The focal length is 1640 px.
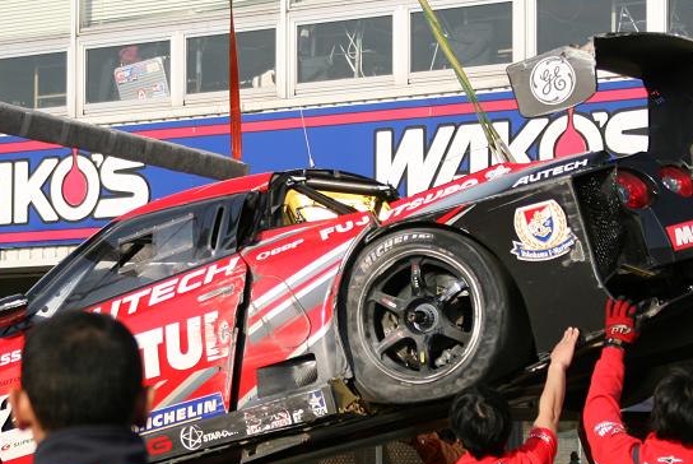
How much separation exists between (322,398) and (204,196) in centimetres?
148

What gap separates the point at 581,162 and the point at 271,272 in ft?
5.28

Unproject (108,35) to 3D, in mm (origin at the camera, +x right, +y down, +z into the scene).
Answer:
(-2253, -1870, 15470)

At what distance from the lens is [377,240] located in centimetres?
778

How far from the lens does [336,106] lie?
14.1m

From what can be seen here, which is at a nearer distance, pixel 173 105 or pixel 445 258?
pixel 445 258

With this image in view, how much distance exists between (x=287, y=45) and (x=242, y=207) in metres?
6.40

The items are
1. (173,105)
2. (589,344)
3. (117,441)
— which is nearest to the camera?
(117,441)

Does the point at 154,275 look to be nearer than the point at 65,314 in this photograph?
No

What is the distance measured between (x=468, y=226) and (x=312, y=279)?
2.75 feet

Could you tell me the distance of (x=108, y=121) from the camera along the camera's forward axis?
1495 centimetres

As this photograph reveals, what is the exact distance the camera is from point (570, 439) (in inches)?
648

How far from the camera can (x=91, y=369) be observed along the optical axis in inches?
120

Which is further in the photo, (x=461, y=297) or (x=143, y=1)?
(x=143, y=1)

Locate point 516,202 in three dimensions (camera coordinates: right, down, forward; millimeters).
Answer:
(777, -137, 7599)

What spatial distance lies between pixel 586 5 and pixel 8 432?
7.04 metres

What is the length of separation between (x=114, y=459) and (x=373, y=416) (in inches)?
195

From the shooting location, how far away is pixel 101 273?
8.84 meters

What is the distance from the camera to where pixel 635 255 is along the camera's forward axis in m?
7.50

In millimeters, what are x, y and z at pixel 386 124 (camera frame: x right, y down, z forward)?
(334, -903, 13820)

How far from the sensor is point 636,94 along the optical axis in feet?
42.2

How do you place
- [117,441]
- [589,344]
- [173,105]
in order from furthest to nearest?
[173,105], [589,344], [117,441]

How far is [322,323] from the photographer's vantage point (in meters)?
7.91
